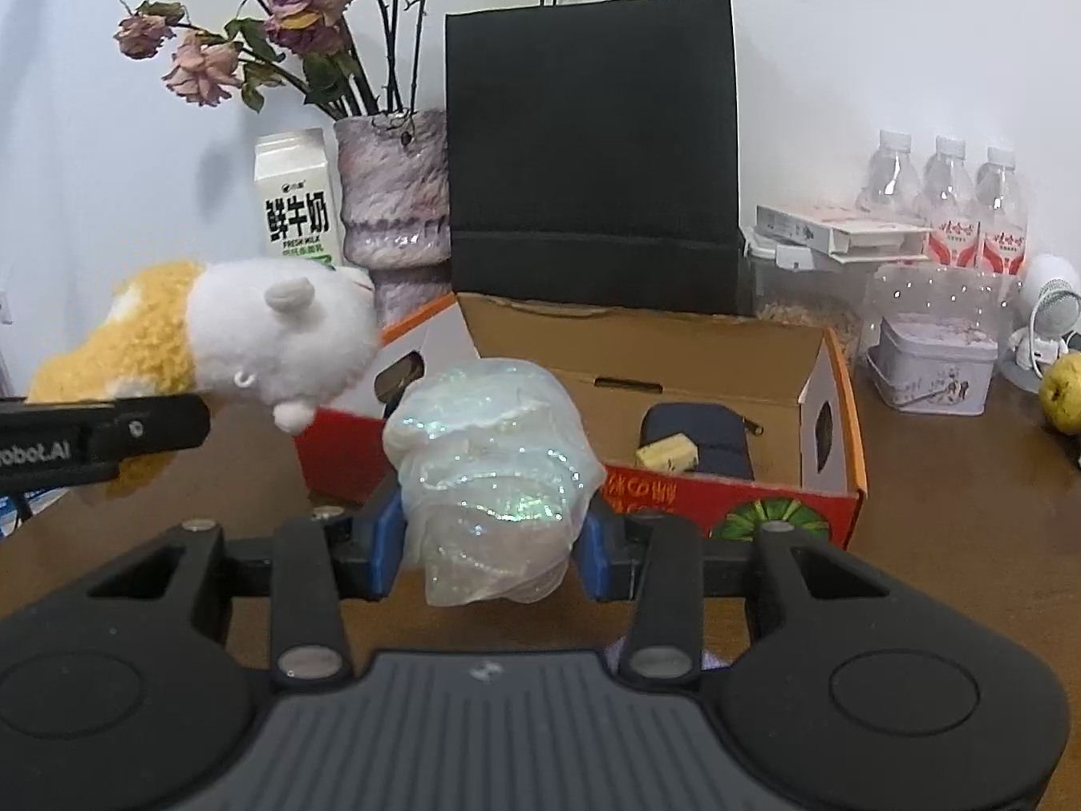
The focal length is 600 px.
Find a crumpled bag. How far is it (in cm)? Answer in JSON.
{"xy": [493, 458], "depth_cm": 12.1}
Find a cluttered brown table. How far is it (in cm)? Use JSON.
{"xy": [968, 514], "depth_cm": 27.6}
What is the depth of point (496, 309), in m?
0.519
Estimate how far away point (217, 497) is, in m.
0.372
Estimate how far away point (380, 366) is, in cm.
43.1
